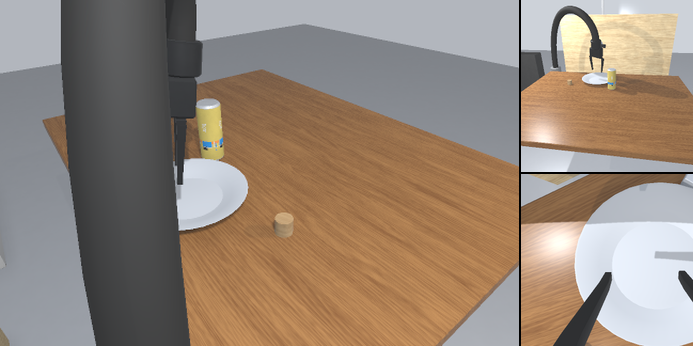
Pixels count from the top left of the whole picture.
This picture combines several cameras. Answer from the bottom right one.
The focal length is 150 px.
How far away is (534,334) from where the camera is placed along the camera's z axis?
0.319 meters

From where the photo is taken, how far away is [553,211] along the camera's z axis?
9.84 inches

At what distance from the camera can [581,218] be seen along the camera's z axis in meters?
0.240

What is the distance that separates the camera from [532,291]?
29.7 cm

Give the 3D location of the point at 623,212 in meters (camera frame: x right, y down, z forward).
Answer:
(0.024, -0.066, 0.206)

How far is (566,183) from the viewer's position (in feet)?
3.361

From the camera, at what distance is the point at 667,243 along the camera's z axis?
0.682 feet

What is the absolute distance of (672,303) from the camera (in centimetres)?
22.8

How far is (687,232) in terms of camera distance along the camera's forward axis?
0.196 metres

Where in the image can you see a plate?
(652,258)
